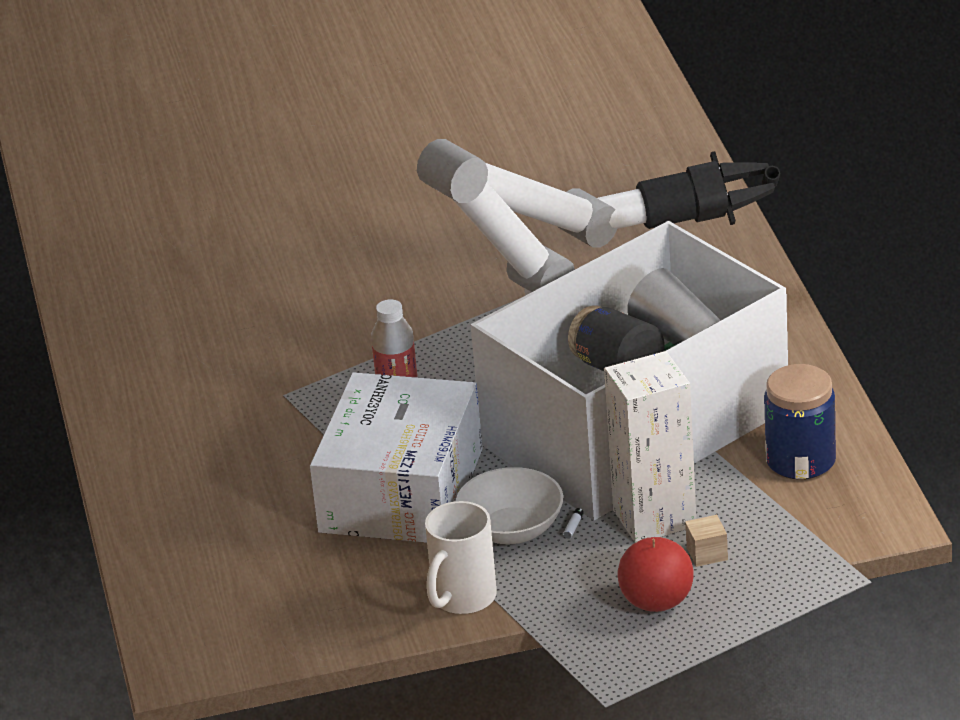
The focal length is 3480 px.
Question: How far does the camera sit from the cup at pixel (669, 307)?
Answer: 3.95 metres

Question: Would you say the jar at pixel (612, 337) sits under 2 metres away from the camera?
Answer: no

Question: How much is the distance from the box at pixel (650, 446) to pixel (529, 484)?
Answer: 0.19 metres

